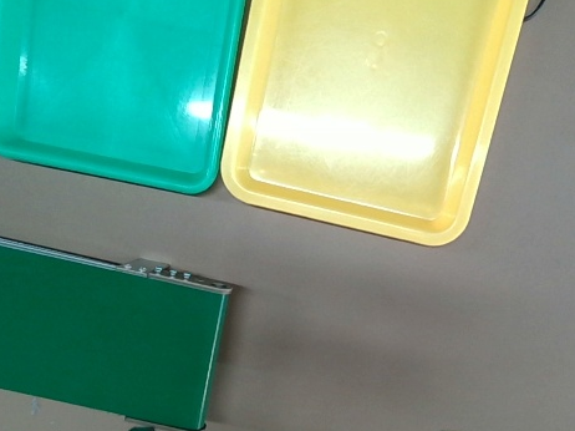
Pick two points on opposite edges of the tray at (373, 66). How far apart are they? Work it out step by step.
True size ≈ 26.4 cm
Edges: (241, 52), (497, 109)
Size in pixels = √((497 − 241)² + (109 − 52)²) = 262 px
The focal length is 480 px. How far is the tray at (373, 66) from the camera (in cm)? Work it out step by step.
Distance = focal length × true size ÷ size in pixels = 480 × 26.4 ÷ 262 = 48.4 cm
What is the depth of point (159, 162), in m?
0.524
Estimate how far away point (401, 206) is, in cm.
52.9
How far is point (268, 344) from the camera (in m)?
0.555
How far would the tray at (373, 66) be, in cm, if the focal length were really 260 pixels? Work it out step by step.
Distance = focal length × true size ÷ size in pixels = 260 × 26.4 ÷ 262 = 26.2 cm
